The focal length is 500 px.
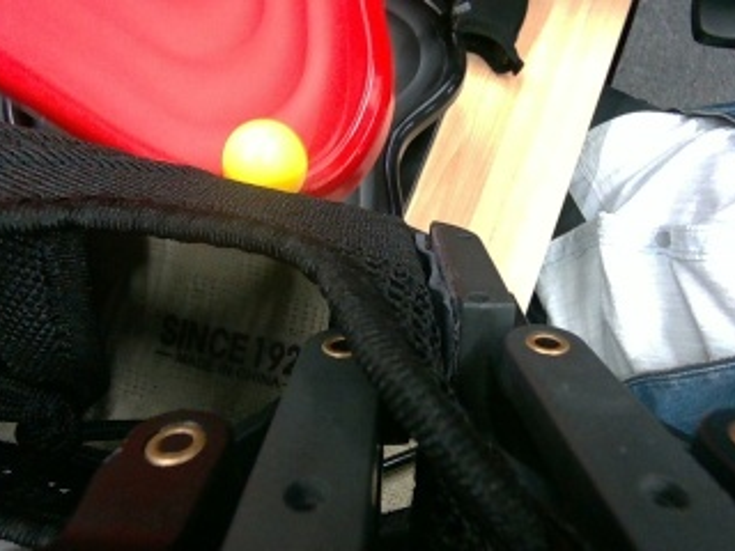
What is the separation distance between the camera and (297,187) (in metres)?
0.186

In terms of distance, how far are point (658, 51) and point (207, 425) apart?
4.574 ft

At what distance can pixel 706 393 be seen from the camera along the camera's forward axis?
1.401 ft

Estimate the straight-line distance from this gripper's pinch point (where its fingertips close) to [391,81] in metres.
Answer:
0.134

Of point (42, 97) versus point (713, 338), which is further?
point (713, 338)

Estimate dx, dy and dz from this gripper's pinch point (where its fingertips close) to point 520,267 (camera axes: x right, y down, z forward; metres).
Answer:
(0.143, -0.010, 0.395)

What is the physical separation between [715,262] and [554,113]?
0.727 feet

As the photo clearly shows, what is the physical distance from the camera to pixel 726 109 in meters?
0.536

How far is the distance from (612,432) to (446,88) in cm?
42.1

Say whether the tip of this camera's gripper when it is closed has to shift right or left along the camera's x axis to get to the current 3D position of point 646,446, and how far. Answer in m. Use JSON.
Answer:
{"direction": "right", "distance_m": 0.020}

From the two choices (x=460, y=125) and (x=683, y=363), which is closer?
(x=683, y=363)

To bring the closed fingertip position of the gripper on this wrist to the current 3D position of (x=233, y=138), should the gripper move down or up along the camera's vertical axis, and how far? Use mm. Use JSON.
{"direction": "up", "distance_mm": 50}

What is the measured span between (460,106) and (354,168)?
1.222 ft

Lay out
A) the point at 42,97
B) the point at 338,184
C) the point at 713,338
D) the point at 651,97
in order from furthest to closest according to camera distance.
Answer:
the point at 651,97 → the point at 713,338 → the point at 338,184 → the point at 42,97

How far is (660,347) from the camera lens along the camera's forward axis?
462 millimetres

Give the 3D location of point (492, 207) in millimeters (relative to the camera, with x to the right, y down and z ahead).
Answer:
(132, -71, 521)

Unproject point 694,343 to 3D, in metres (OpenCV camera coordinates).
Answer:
(0.295, 0.061, 0.438)

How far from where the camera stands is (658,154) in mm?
543

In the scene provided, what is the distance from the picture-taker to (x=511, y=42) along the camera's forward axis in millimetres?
502

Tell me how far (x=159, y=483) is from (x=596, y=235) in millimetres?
541

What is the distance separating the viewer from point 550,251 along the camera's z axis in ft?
1.865

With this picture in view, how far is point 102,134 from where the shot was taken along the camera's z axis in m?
0.180

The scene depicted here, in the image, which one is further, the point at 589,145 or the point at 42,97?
the point at 589,145

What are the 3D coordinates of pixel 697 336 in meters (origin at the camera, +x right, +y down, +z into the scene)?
(0.297, 0.055, 0.437)

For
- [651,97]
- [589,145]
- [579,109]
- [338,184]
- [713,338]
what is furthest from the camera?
[651,97]

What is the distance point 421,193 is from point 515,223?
0.339 ft

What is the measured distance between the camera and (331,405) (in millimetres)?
69
